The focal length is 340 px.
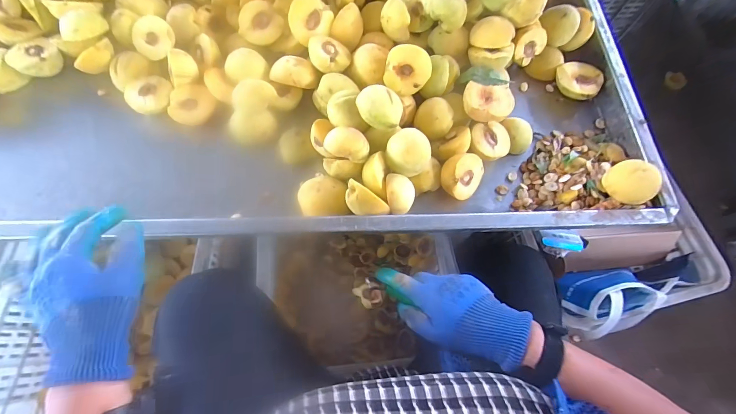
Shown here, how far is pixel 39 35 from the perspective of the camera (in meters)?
0.570

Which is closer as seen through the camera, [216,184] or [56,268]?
[56,268]

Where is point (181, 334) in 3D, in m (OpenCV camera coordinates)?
(-0.234, 0.159, 0.421)

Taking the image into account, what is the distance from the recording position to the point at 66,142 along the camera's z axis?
1.716 ft

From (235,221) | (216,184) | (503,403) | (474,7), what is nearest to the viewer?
(503,403)

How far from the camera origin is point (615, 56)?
590 millimetres

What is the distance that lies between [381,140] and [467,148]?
0.134 m

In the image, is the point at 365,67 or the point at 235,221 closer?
the point at 235,221

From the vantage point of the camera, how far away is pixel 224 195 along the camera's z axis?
499 millimetres

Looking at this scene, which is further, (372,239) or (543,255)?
(372,239)

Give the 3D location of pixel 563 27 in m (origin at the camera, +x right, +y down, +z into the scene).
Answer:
(0.344, -0.315, 0.591)

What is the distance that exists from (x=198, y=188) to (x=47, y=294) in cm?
24.1

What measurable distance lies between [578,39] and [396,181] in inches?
18.49

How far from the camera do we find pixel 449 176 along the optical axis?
484 millimetres

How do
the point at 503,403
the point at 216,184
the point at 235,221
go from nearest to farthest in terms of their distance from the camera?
1. the point at 503,403
2. the point at 235,221
3. the point at 216,184

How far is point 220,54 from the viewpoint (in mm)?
558

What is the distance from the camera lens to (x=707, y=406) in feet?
3.394

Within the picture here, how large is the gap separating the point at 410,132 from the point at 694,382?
1277 millimetres

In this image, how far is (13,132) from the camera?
1.722 ft

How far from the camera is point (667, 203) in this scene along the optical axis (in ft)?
1.617

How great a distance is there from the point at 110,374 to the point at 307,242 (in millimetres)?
404

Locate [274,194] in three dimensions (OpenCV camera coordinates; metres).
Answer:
(-0.138, -0.018, 0.494)

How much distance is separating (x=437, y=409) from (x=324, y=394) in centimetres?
9.3
